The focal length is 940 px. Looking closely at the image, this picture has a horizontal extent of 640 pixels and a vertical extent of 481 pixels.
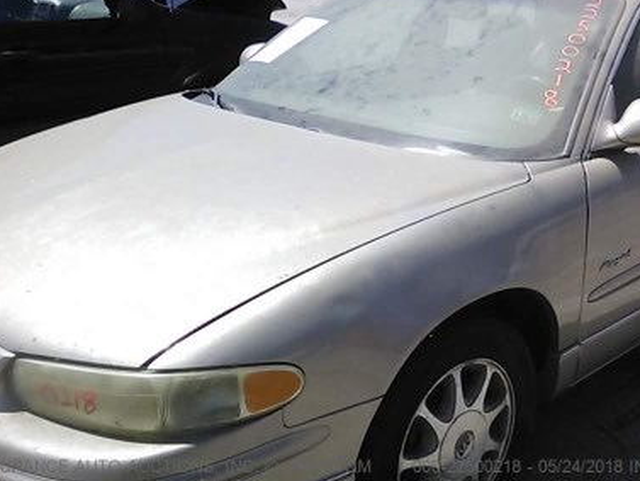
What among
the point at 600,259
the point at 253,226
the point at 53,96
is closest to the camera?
the point at 253,226

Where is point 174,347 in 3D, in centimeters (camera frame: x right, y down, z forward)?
(-31, 23, 202)

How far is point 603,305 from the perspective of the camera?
288 centimetres

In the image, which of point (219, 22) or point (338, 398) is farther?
point (219, 22)

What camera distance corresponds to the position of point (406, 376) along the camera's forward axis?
7.48 ft

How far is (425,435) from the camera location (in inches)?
95.6

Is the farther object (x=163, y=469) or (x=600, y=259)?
(x=600, y=259)

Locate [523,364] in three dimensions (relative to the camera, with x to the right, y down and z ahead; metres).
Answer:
(0.58, 0.36, 2.65)

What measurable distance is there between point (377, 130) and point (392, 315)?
2.92 feet

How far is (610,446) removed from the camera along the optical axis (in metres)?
3.14

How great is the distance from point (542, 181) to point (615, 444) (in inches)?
42.0

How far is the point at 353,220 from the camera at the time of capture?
2365mm

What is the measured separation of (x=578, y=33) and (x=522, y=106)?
347mm

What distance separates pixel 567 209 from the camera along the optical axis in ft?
8.74

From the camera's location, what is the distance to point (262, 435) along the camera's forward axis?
80.4 inches

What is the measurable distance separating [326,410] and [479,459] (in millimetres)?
694

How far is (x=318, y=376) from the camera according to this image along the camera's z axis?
2.09 m

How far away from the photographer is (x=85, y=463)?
199 cm

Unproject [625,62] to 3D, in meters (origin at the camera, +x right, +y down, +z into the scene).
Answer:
(0.98, -0.57, 2.97)

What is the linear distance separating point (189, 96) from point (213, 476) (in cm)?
194

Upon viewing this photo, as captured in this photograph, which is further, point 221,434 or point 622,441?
point 622,441

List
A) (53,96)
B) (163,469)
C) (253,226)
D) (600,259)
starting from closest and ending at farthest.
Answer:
(163,469) < (253,226) < (600,259) < (53,96)

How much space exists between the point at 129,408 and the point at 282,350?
1.11ft
